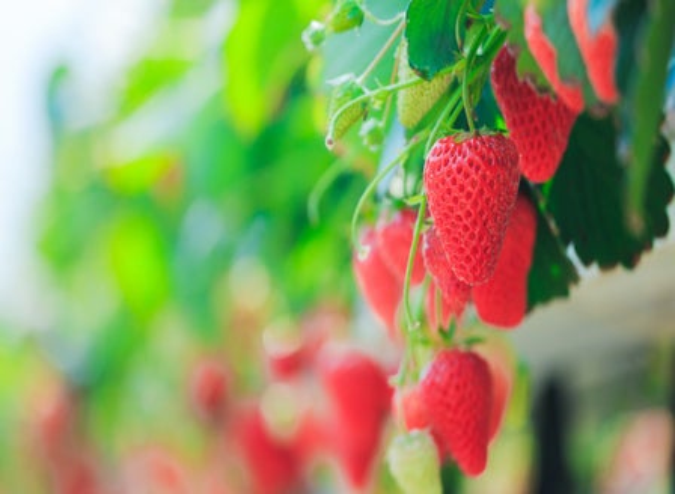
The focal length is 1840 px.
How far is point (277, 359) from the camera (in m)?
1.128
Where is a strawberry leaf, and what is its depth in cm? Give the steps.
Location: (549, 267)
Endpoints: (538, 210), (549, 300)
Apparent size = sqrt((549 - 538)^2 + (300 - 210)^2) = 91 px
Real size ≈ 3.3 cm
Depth = focal length * real size / apparent size = 1840 * 3.3 / 91 = 66.7 cm
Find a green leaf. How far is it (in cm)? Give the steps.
Location: (604, 198)
Endpoints: (583, 115), (624, 265)
Apparent size = sqrt((624 - 583)^2 + (265 - 115)^2) = 156 px
Real size ≈ 5.4 cm
Depth = focal length * real size / apparent size = 1840 * 5.4 / 156 = 63.7 cm
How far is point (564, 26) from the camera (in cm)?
53.0
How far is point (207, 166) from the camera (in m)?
1.098
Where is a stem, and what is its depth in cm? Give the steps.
Location: (412, 262)
Endpoints: (407, 330), (422, 196)
Apparent size = sqrt((422 - 407)^2 + (330 - 196)^2) = 135 px
Real size ≈ 4.3 cm
Depth = focal length * real size / apparent size = 1840 * 4.3 / 135 = 58.6 cm
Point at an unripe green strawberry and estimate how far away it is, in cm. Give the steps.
Location: (416, 92)
Endpoints: (406, 47), (413, 127)
Apparent size = sqrt((413 - 406)^2 + (127 - 47)^2) = 80 px
Real size ≈ 2.5 cm
Depth = focal length * real size / apparent size = 1840 * 2.5 / 80 = 57.5 cm
